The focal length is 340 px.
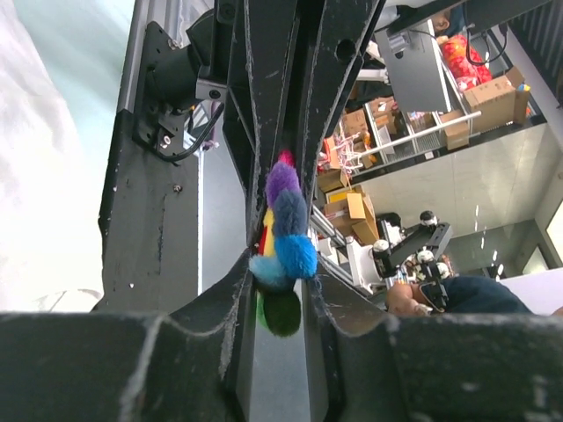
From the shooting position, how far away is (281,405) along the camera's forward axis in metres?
0.472

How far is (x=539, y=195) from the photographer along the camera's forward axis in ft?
14.882

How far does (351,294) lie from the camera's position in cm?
9.4

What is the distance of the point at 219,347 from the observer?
0.219ft

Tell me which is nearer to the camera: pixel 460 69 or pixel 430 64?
pixel 430 64

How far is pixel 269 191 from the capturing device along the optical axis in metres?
0.116

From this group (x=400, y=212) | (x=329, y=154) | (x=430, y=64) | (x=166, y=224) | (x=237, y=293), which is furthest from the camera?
(x=400, y=212)

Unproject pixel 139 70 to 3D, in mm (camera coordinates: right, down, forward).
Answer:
(-170, -168, 400)

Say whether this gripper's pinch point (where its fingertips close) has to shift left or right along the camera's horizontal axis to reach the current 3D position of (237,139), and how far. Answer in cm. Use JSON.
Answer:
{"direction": "left", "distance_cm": 2.2}

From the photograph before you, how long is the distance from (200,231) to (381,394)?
0.390m

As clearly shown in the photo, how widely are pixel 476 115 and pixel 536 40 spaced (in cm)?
111.5

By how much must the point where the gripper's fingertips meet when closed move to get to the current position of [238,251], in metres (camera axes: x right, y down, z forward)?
(-0.064, 0.037, 0.346)

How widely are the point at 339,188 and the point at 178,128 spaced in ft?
12.681

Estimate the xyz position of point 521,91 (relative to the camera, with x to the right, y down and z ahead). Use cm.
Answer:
(270.7, -139.4, 388.9)

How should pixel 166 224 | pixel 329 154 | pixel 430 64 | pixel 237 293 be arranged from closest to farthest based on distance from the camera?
pixel 237 293, pixel 166 224, pixel 430 64, pixel 329 154

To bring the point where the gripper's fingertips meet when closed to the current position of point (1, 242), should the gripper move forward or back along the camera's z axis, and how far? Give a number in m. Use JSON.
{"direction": "forward", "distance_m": 0.065}

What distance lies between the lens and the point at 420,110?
41.98 inches

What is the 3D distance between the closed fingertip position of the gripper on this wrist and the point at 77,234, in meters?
0.195

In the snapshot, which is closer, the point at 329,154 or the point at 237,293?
the point at 237,293

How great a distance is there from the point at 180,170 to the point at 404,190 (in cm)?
460.6

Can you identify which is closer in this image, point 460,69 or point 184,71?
point 184,71

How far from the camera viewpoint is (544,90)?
400.3 centimetres

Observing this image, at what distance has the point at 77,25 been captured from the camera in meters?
0.338

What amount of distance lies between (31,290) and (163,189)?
0.176 meters

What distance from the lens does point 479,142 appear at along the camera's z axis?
421.2 centimetres

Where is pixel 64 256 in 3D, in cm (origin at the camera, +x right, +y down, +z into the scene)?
(-15.9, 3.1, 24.7)

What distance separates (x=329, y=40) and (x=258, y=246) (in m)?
0.082
